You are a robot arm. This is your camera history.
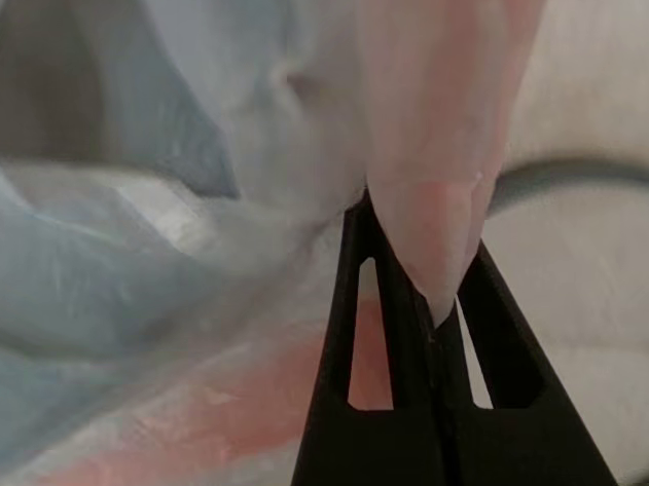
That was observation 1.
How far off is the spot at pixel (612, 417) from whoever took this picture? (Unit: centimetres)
~42.3cm
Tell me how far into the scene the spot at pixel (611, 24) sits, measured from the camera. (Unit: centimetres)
~33.8cm
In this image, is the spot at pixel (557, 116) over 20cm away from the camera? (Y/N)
Y
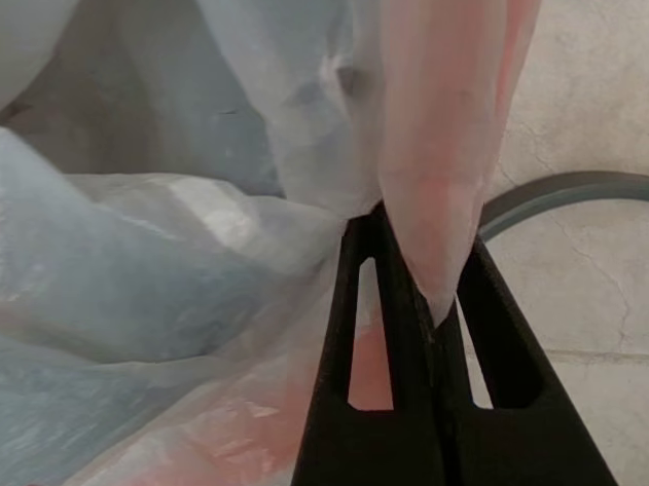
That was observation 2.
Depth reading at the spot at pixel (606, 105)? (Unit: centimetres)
~35.5cm
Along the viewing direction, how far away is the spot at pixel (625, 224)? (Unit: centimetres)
~37.9cm
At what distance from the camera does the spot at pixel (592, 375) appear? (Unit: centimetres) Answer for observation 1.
~41.2cm
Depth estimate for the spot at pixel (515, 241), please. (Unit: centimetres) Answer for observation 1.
~38.2cm
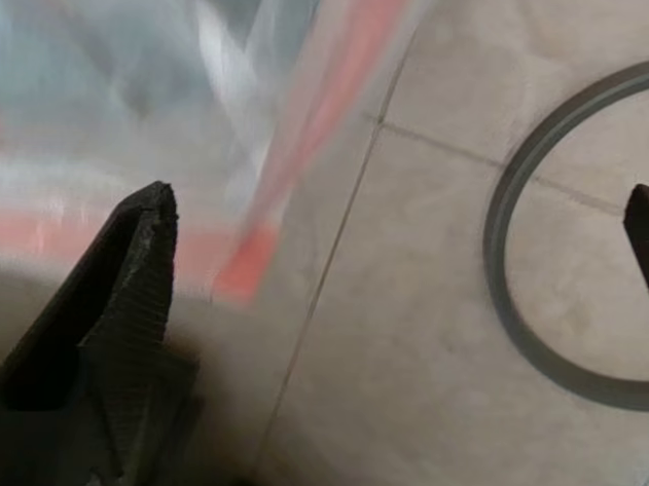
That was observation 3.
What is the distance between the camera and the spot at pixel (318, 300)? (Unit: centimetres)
~49.8cm
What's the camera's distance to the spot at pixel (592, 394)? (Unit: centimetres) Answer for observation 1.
~41.7cm
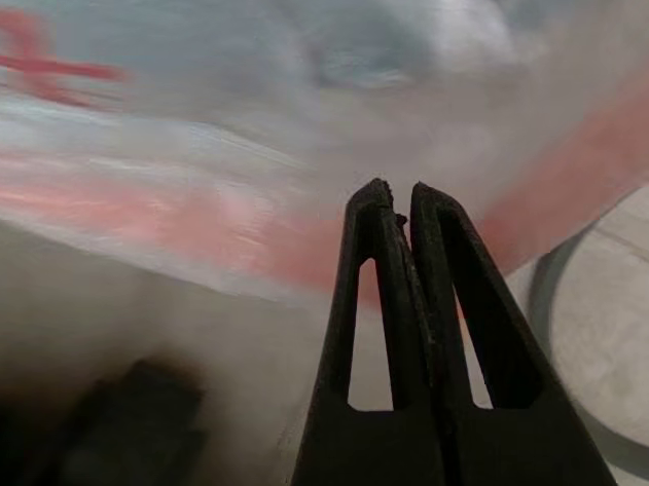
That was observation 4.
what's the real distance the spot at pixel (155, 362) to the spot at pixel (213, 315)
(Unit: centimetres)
~5.9cm
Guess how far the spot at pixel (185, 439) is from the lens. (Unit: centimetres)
~43.3cm
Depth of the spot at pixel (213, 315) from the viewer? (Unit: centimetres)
~46.1cm
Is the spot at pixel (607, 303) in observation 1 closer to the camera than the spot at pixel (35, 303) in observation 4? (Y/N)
Y
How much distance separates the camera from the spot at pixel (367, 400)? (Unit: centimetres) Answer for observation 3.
~52.7cm
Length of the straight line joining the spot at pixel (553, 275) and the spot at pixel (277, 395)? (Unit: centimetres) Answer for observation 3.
~23.4cm
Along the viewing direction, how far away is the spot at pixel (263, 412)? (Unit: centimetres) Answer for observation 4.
~48.6cm
